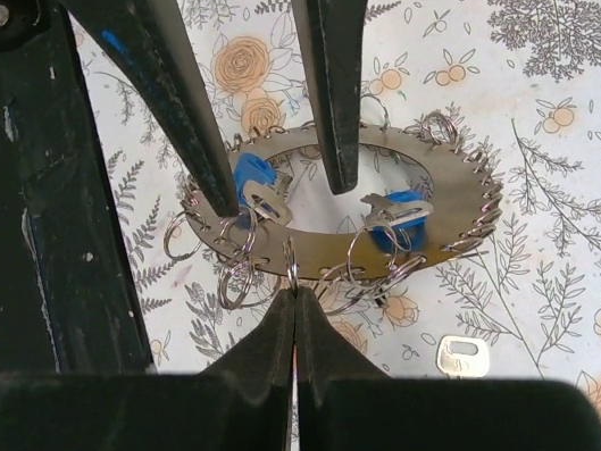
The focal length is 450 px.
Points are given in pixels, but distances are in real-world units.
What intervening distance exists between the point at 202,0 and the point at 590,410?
13.33 inches

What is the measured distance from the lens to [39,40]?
0.35 m

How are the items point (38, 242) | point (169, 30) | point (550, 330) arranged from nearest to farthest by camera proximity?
point (169, 30) < point (550, 330) < point (38, 242)

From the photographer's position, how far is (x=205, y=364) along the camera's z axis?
0.871 ft

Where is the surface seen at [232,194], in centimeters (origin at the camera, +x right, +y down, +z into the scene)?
(-1.6, -0.7, 10.8)

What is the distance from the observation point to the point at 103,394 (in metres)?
0.03

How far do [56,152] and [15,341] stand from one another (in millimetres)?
137

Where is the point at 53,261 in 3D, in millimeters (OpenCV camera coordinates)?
(-172, 25, 309)

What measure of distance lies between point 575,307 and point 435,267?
70 mm

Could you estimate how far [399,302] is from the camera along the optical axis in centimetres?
24.2

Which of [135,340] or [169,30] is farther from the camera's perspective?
[135,340]

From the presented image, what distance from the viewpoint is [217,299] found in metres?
0.27

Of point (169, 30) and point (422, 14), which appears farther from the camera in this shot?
point (422, 14)

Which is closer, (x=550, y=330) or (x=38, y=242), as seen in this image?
(x=550, y=330)

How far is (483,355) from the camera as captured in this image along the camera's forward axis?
226 mm

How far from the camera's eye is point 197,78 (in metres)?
0.09

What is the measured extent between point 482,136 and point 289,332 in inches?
7.51

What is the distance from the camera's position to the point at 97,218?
0.31 metres

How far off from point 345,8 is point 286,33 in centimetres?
22.5

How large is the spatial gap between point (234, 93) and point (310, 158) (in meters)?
0.07

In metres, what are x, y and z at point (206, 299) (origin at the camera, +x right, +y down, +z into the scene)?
(-0.058, 0.045, 0.272)

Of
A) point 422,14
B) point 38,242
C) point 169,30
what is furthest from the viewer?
point 38,242

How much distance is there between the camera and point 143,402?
3.2cm
